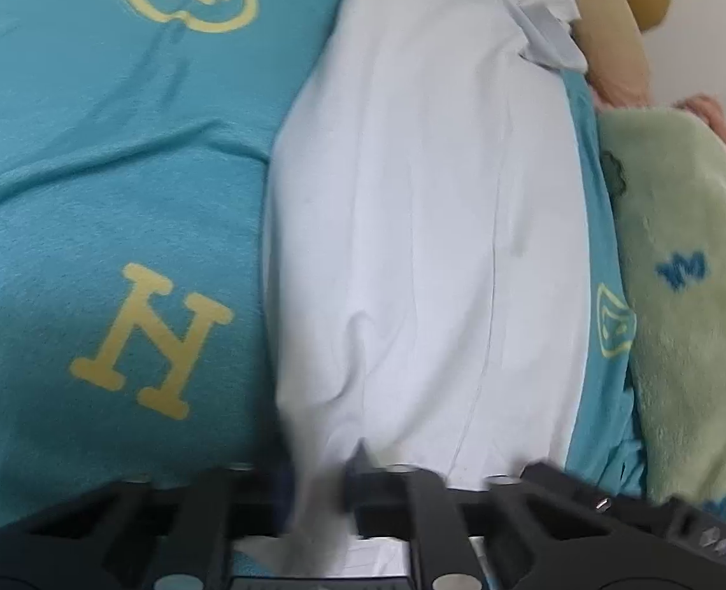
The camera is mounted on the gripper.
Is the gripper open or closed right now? The gripper looks open, with a gap between its two jaws.
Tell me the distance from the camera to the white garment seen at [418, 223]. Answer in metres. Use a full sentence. The z-distance from the camera to the white garment seen at [418, 223] is 0.226 meters.
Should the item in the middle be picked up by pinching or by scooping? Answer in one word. Pinching
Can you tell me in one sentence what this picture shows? A wrist or hand-held camera looks down past a dark gripper at a white garment lying on teal fabric with yellow designs, next to a pale green fuzzy textile.
